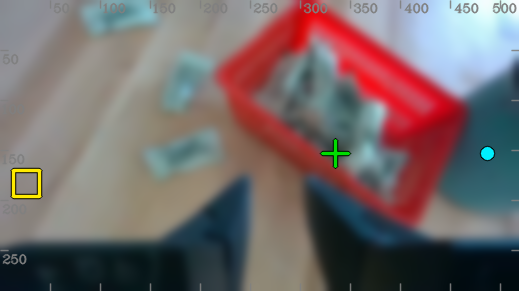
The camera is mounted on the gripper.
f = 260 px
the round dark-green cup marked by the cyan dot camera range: 172 mm
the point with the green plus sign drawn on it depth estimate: 187 mm
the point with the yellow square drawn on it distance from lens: 171 mm
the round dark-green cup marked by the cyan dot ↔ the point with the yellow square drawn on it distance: 302 mm
